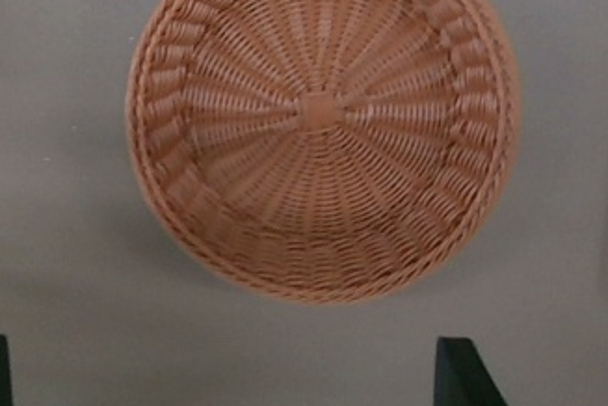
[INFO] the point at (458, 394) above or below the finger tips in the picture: Below.
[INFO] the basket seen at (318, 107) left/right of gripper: Right.
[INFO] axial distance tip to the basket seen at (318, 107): 41.7 cm.
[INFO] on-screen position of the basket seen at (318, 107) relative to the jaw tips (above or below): Above.
